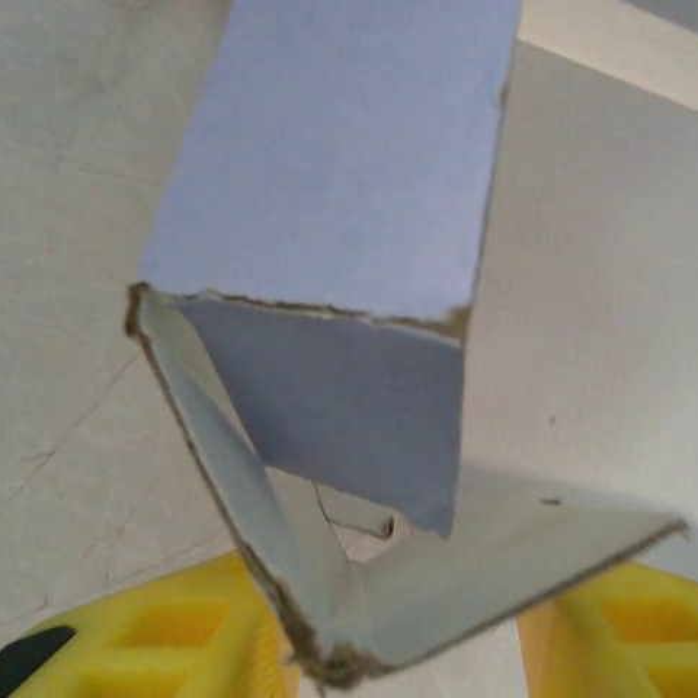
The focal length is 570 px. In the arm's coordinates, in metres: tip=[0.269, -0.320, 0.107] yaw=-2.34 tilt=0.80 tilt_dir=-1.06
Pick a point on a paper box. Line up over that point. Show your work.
Paper box: at (543, 330)
Spot straight below the gripper: (329, 550)
Offset right in the picture ≈ 0.075 m
Offset up in the picture ≈ 0.076 m
Picture right, in the arm's axes = (cos(yaw), sin(yaw)) = (cos(-2.34), sin(-2.34)) = (-0.696, -0.718)
Picture up, in the arm's axes = (-sin(yaw), cos(yaw)) = (0.718, -0.696)
Move = offset right × picture right + offset up × picture up = 0.075 × (-0.696, -0.718) + 0.076 × (0.718, -0.696) = (0.002, -0.107) m
Target = tip + move = (0.269, -0.320) + (0.002, -0.107) = (0.271, -0.427) m
Length of the move = √(0.002² + (-0.107)²) = 0.107 m
Lined up to begin with (within 0.02 m)? 0.107 ≥ 0.02, so no
